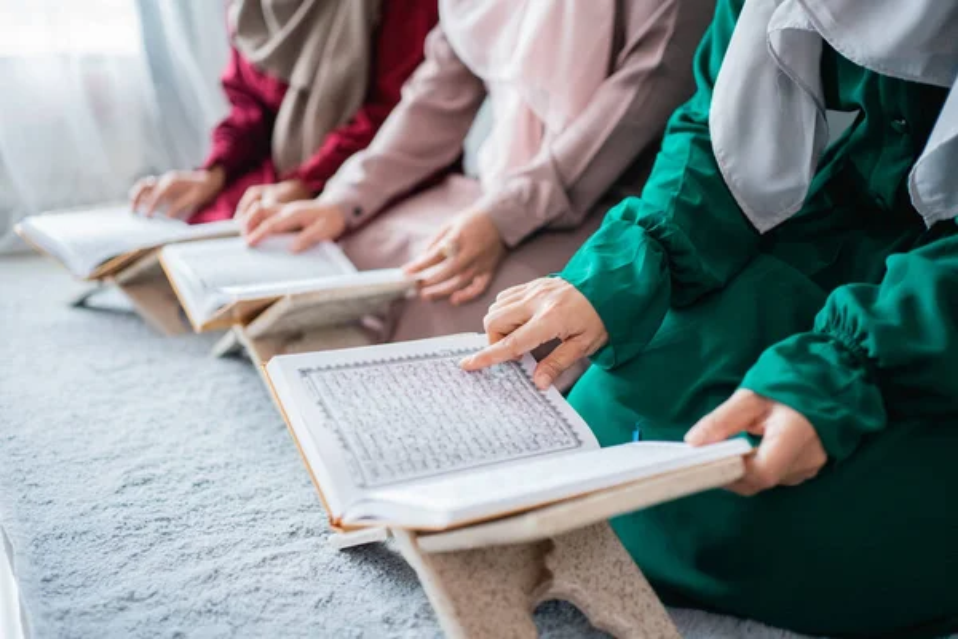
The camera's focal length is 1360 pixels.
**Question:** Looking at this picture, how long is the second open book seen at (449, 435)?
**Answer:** 42 centimetres

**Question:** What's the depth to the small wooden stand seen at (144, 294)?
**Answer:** 215 centimetres

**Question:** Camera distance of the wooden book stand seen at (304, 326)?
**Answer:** 182 centimetres

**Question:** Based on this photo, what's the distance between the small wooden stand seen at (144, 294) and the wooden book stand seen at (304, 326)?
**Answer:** 44 centimetres

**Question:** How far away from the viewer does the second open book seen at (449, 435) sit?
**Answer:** 131 centimetres

